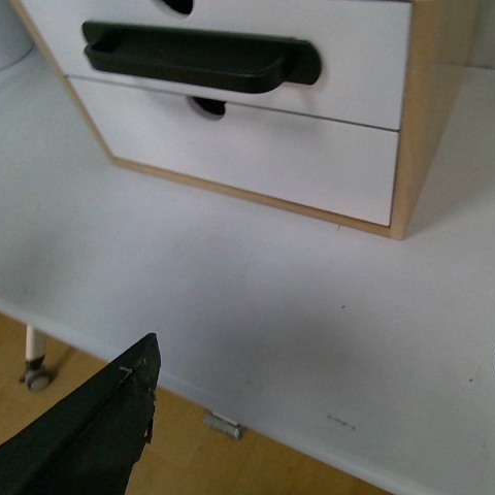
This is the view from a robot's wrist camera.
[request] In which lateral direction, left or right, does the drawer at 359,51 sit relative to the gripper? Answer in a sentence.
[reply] To line up with the drawer at 359,51, the gripper must shift right.
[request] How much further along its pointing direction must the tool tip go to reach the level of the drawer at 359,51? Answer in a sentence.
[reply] The approach-axis offset between the TCP and the drawer at 359,51 is 18.6 centimetres.
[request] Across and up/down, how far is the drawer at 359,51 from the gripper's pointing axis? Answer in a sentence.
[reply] Aligning the claw with the drawer at 359,51 in the gripper's own frame takes 3.4 centimetres right and 5.2 centimetres up.
